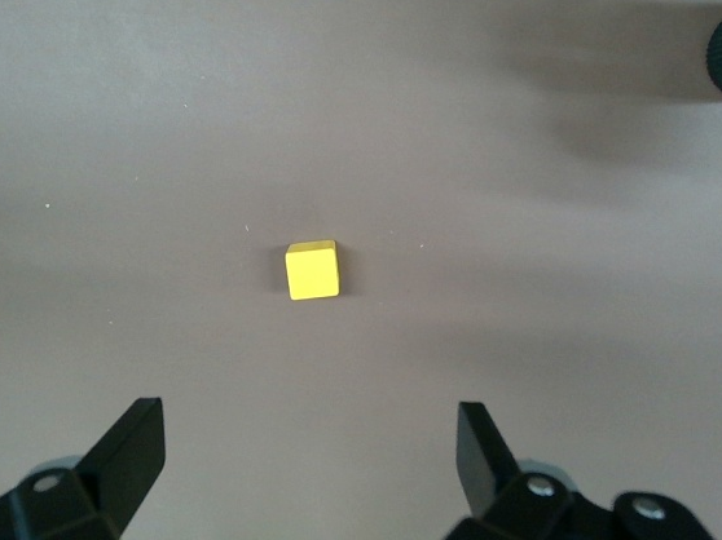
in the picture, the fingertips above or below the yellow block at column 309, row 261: below
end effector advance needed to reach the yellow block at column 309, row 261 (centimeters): 34.2
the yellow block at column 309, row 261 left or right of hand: left
